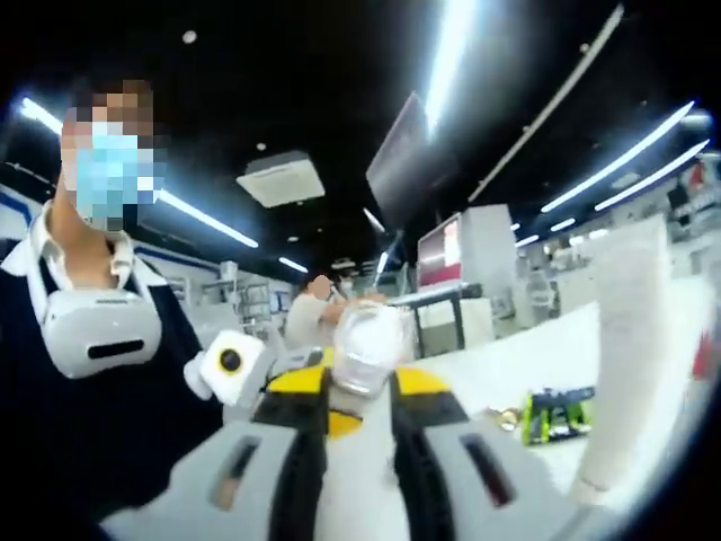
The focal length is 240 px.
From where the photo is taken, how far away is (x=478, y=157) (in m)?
2.935

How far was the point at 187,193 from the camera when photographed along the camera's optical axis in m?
2.673

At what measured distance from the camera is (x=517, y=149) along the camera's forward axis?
250.9 cm

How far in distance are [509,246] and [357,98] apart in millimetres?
4085

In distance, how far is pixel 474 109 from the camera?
201.0cm

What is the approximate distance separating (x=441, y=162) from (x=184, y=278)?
5820 millimetres

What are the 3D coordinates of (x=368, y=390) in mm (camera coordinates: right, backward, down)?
(5, -101, 59)

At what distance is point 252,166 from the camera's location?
8.161ft

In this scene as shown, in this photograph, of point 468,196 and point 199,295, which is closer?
point 468,196

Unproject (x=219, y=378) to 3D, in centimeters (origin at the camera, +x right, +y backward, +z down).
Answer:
(-14.2, -18.9, 11.3)

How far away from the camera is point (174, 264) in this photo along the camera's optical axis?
4.266m

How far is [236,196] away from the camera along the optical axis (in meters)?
3.129

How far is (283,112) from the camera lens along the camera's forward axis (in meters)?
1.854

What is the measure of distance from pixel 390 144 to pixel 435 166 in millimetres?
287

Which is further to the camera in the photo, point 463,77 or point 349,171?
point 349,171

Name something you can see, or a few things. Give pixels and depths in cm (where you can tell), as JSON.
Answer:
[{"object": "white table", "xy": [518, 366], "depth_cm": 35.9}, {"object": "tall white tube", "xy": [631, 361]}]

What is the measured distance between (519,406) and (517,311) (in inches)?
146.03

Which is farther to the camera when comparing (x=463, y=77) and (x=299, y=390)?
(x=463, y=77)
